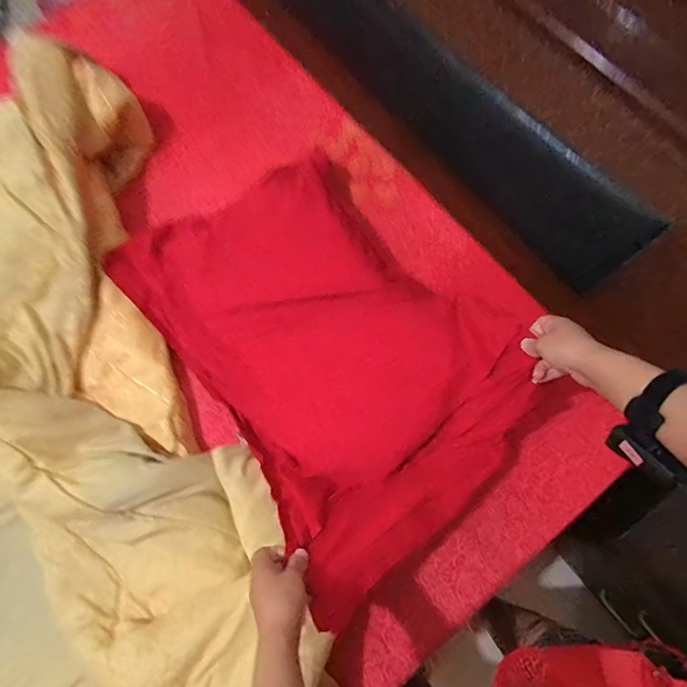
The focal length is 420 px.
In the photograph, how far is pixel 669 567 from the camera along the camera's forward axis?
0.775 metres

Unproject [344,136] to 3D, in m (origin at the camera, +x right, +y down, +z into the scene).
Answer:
(0.002, -0.418, 0.856)

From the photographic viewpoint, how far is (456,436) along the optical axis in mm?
651

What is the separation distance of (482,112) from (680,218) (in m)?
0.330

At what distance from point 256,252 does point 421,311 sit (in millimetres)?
301

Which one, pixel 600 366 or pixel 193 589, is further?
pixel 193 589

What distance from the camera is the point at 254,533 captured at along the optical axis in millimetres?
642

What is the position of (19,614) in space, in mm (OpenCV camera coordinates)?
(-540, 451, 707)

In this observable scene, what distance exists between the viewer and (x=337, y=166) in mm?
848

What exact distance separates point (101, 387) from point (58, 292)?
182mm

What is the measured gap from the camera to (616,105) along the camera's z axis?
1.742 ft

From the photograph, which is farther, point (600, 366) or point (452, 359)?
point (452, 359)

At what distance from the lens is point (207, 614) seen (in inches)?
22.55

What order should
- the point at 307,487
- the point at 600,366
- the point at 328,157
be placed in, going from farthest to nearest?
1. the point at 328,157
2. the point at 307,487
3. the point at 600,366

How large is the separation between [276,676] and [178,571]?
0.308m

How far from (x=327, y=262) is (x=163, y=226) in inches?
13.81

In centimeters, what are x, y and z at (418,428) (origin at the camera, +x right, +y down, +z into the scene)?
(11.9, 13.3, 66.6)

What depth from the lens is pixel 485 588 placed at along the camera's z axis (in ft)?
2.140

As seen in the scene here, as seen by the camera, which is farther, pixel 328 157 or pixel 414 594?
pixel 328 157

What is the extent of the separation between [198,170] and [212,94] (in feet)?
0.622

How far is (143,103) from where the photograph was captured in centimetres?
93.3

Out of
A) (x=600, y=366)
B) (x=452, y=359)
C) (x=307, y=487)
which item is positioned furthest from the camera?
(x=452, y=359)

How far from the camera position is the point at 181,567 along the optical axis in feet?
2.044
